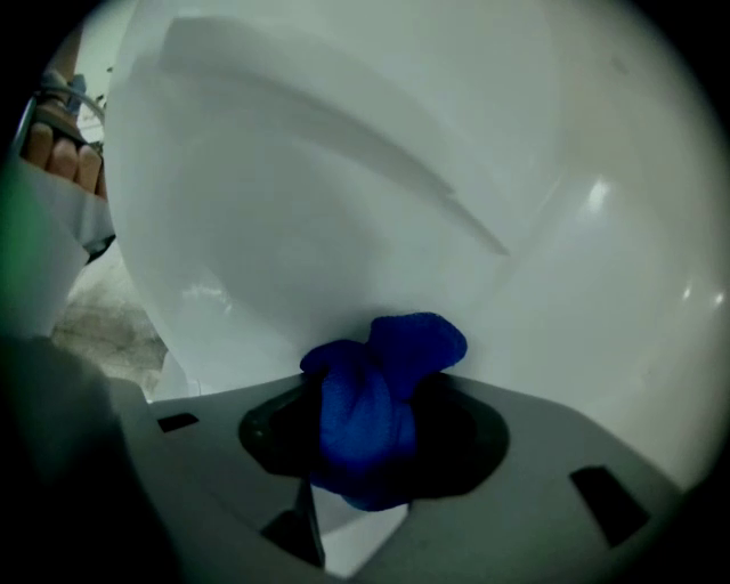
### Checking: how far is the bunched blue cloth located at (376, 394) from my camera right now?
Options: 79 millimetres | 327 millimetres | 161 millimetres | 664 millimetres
79 millimetres

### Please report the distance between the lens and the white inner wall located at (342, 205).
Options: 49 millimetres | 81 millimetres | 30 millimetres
81 millimetres

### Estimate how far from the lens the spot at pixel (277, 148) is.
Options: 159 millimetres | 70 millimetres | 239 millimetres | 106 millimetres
70 millimetres

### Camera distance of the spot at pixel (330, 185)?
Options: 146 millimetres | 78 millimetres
78 millimetres

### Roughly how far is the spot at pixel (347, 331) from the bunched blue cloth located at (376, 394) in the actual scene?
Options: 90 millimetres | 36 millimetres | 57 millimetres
36 millimetres

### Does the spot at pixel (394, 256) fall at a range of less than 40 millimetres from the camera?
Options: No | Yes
No

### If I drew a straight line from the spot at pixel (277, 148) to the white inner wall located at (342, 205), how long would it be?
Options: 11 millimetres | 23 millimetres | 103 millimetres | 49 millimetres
49 millimetres

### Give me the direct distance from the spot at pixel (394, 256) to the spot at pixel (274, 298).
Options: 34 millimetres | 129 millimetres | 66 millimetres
66 millimetres

